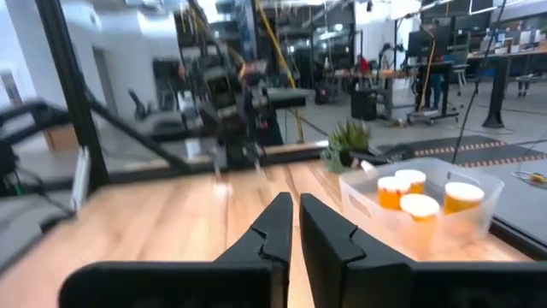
[request] How far does the hand have to reach forward to get level with the round white cap at (413,175)?
[reply] 31.8 cm
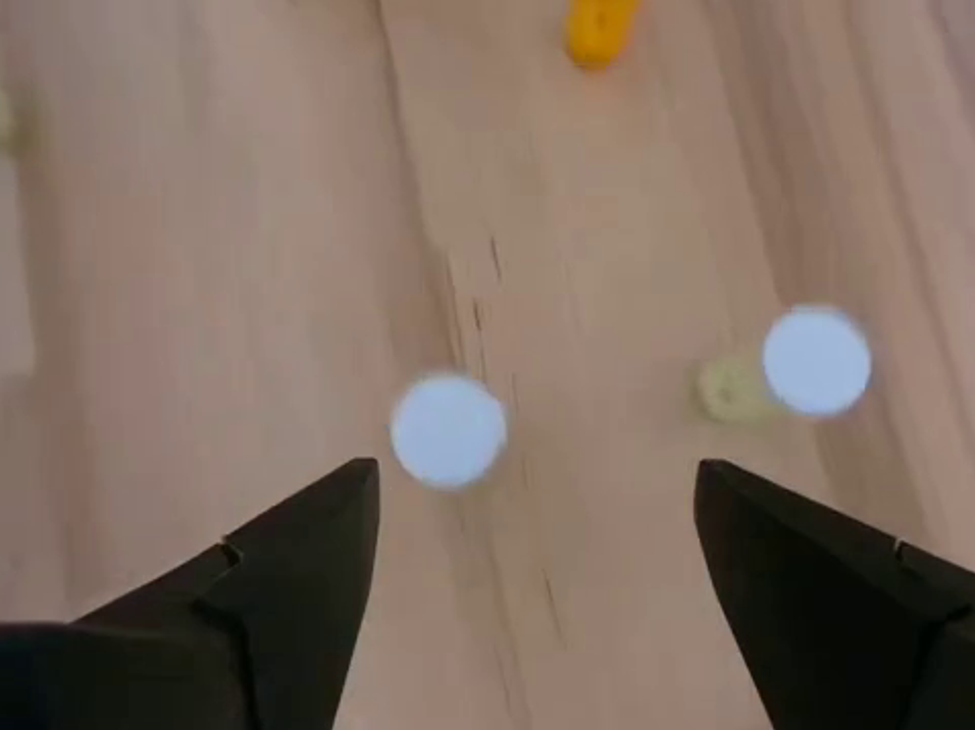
[request] How far does the hand have to reach forward to get level with the white cap at (816,345)?
[reply] 5.3 cm
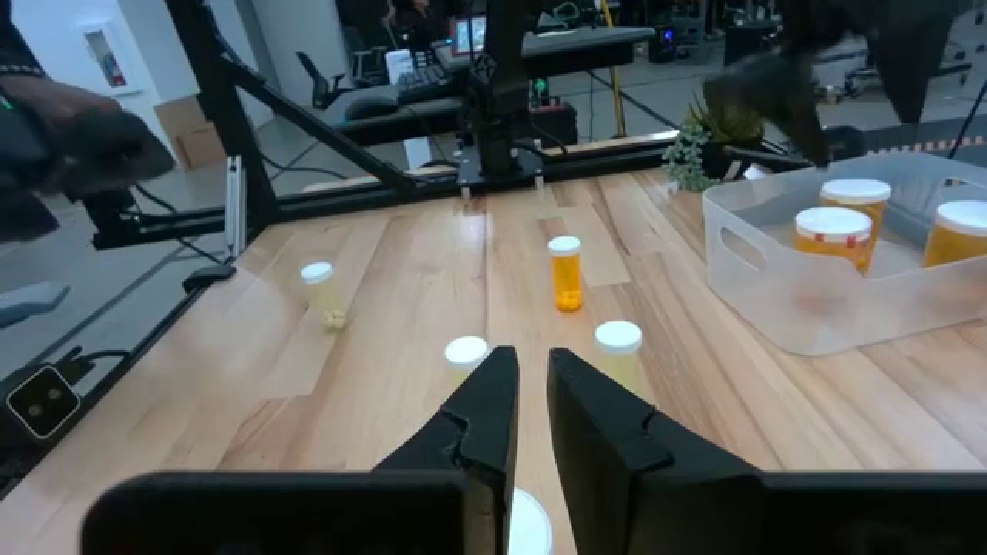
[request] How far does the hand have to reach forward to get level with the bottle at (316,272)?
[reply] 31.1 cm
